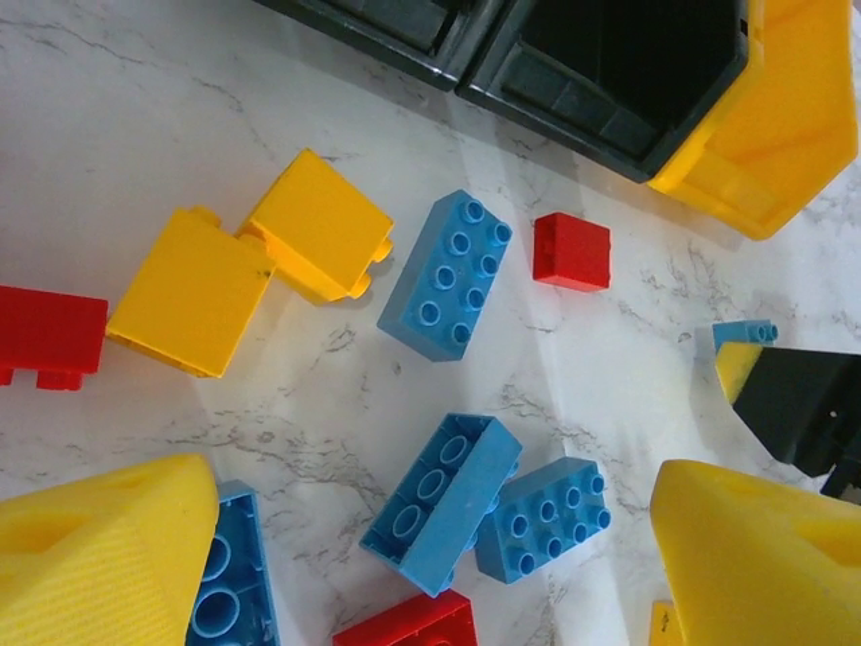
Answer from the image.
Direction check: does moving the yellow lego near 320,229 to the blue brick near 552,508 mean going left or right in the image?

right

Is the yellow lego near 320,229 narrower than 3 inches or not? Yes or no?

yes

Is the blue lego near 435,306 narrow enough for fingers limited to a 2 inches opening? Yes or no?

yes

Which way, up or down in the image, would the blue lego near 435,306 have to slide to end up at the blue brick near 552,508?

down

